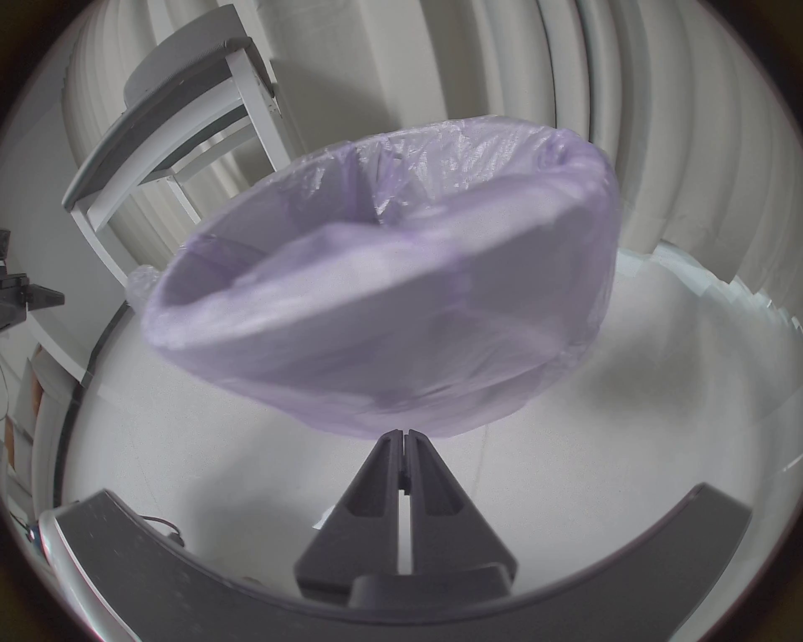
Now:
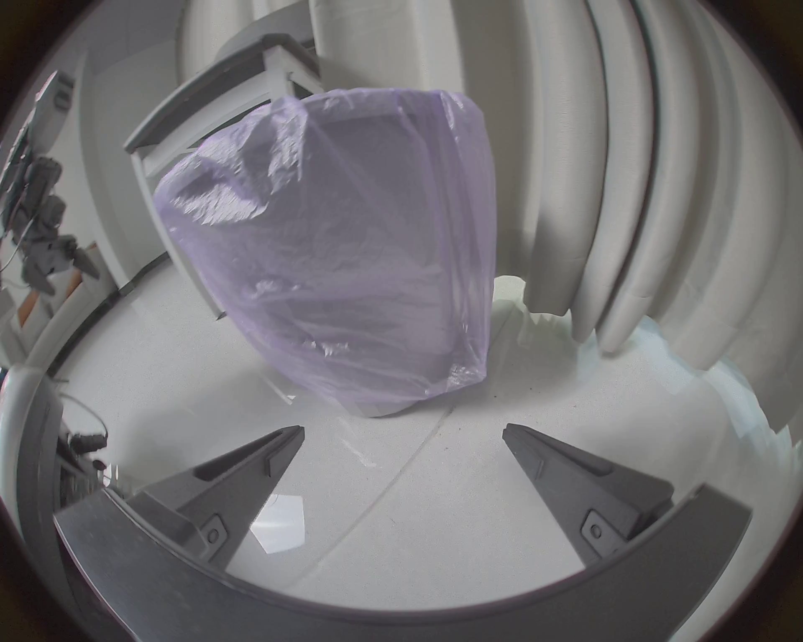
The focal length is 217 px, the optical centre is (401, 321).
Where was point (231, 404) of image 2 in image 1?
[299, 426]
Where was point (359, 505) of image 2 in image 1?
[480, 433]
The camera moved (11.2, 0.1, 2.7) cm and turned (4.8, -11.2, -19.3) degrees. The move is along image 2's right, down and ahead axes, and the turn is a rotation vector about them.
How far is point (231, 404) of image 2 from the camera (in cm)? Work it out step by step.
Same point in image 1: (299, 426)
Lens distortion: too large to triangulate
Depth by eye ≈ 24.8 cm
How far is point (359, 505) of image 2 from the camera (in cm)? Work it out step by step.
Same point in image 1: (480, 433)
Lens distortion: too large to triangulate
Depth by eye ≈ 15.6 cm
